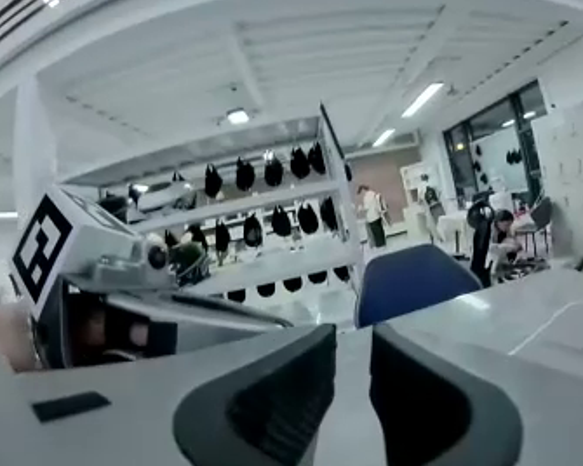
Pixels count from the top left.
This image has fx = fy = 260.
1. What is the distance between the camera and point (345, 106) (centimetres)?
roughly 409.5 cm
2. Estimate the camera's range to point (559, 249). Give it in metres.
roughly 2.337 m
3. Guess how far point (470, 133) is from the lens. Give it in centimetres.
roughly 423.2 cm
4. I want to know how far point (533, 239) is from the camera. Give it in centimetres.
roughly 245.6 cm
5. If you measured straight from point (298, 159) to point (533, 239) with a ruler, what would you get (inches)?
roughly 122.6 in
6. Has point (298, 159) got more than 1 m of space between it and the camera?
yes
